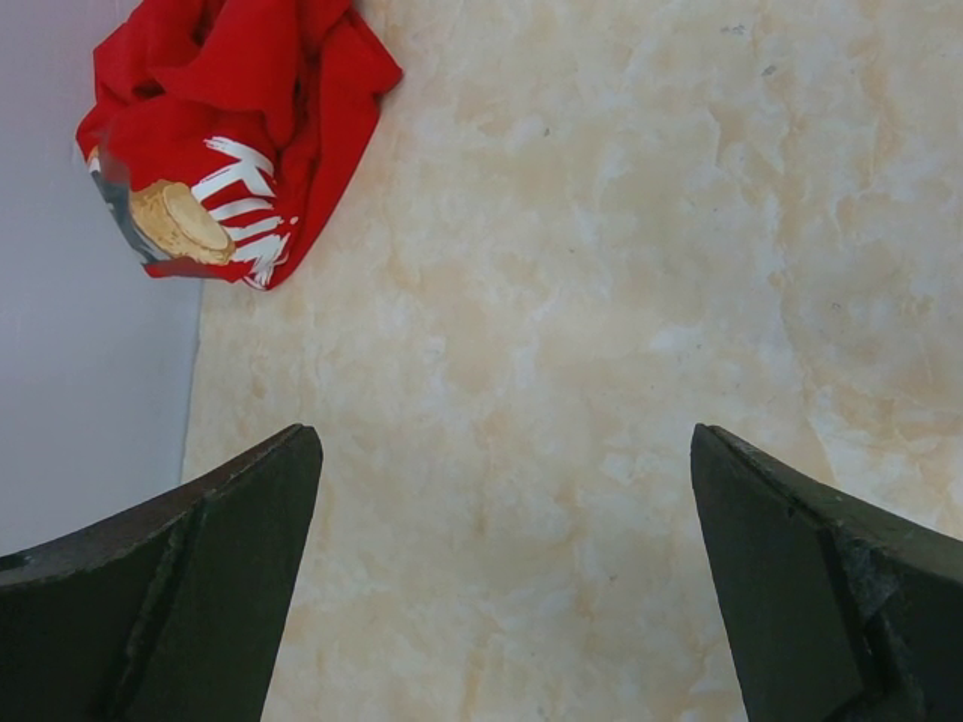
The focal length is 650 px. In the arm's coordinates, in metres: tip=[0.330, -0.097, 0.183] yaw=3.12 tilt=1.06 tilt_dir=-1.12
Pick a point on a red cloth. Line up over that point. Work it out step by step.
Red cloth: pixel (261, 74)
Where the gripper would land: (748, 413)
Error right in the image ≈ -0.232 m
Error up in the image ≈ 0.181 m
Image right, in the arm's axes = (cos(yaw), sin(yaw)) = (cos(3.12), sin(3.12)) = (-1.000, 0.022)
Image up, in the arm's axes = (-sin(yaw), cos(yaw)) = (-0.022, -1.000)
Move = error right × image right + error up × image up = -0.232 × (-1.000, 0.022) + 0.181 × (-0.022, -1.000) = (0.228, -0.186) m
New position = tip + move = (0.330, -0.097) + (0.228, -0.186) = (0.558, -0.283) m
Length of the move = √(0.228² + (-0.186)²) = 0.294 m
Lined up before the move (within 0.02 m)? 0.294 ≥ 0.02, so no
